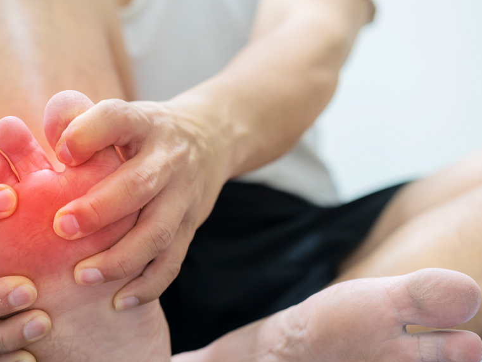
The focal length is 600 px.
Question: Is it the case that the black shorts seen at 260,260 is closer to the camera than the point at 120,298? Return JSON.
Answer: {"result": false}

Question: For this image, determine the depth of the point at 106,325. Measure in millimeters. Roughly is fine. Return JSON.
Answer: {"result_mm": 305}

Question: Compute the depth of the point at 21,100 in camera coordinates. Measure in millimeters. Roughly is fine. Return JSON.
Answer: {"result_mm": 336}

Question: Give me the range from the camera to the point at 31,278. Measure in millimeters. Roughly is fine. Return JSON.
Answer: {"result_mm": 286}

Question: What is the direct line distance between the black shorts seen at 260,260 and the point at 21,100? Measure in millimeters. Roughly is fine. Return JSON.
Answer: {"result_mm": 235}

